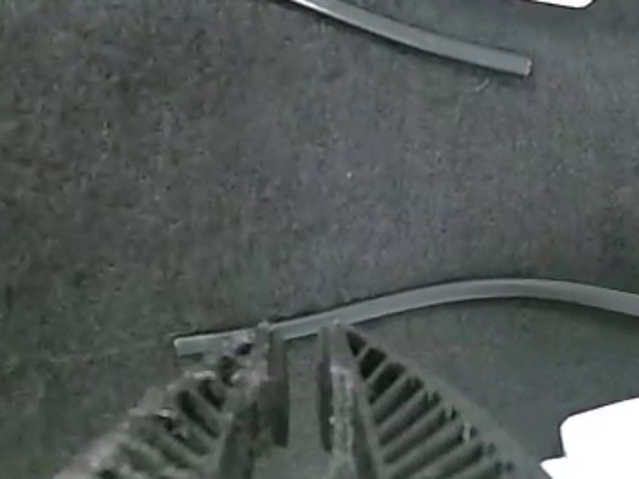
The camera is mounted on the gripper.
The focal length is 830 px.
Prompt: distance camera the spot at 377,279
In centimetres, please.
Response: 19.7 centimetres

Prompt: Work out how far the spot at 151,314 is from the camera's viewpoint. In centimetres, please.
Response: 19.9 centimetres

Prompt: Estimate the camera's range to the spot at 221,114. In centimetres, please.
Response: 20.2 centimetres

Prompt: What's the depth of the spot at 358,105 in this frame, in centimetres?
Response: 20.1 centimetres

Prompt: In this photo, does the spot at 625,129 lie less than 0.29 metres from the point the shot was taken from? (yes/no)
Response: Yes

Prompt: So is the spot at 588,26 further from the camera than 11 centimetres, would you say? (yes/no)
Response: Yes

